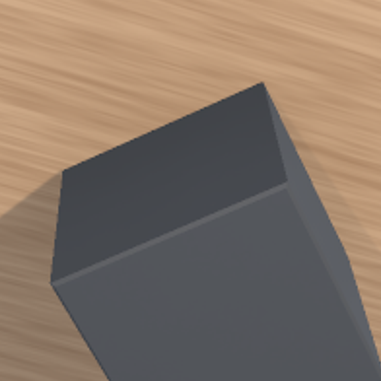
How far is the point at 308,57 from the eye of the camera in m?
0.201

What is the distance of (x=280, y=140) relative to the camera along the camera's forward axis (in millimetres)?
187

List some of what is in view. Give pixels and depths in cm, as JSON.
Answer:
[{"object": "block", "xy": [211, 278], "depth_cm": 17.6}]

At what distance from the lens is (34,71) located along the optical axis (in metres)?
0.200

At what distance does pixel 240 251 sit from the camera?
175mm

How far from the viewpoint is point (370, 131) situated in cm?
20.7
